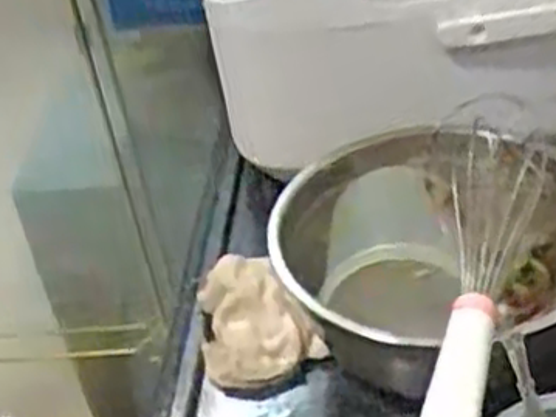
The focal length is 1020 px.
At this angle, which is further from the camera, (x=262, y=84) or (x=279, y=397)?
(x=262, y=84)

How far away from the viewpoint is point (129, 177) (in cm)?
141.2

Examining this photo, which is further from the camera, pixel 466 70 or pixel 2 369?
pixel 2 369

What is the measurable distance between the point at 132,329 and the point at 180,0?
1.426ft

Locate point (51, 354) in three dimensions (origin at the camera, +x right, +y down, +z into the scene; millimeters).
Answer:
(-282, 183, 1323)

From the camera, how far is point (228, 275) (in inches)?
27.84

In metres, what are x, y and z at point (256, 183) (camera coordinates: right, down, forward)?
(-0.017, -0.020, 0.819)

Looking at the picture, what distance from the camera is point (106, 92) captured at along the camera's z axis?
4.387 ft

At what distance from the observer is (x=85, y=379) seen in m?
1.331

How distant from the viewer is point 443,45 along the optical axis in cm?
72.3

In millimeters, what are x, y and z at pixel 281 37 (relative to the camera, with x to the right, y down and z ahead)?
(3, -123, 737)

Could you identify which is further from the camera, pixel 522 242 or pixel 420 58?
pixel 420 58

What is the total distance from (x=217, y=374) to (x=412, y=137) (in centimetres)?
20.1

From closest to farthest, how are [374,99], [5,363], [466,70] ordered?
[466,70] → [374,99] → [5,363]

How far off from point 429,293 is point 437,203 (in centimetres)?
8.4

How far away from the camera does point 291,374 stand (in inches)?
26.23

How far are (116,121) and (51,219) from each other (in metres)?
0.216

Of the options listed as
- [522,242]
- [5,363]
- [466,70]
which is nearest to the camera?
[522,242]

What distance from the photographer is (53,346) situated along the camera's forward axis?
132.6 centimetres

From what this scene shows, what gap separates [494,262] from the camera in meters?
0.669

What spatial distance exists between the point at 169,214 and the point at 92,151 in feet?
0.436

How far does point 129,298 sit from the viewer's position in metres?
1.577

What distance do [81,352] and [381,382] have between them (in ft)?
2.470
